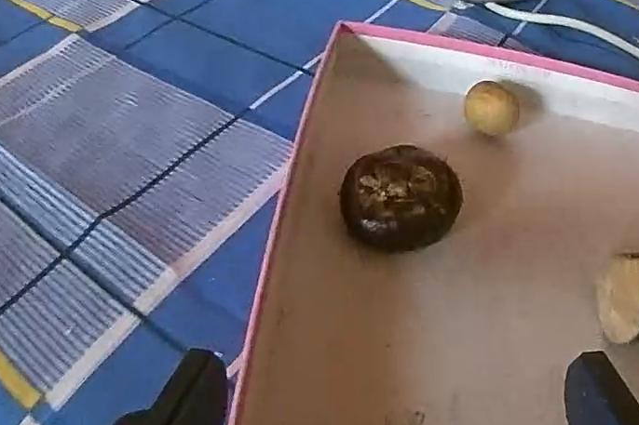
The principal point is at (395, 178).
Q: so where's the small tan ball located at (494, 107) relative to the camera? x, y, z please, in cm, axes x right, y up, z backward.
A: (4.6, 4.4, -25.6)
